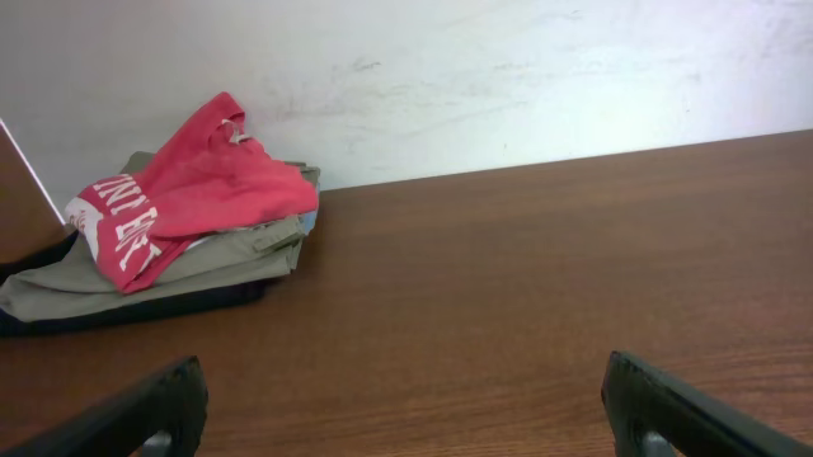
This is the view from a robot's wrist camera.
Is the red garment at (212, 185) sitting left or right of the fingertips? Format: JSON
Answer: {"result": "left"}
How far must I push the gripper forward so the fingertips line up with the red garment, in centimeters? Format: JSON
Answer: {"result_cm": 34.6}
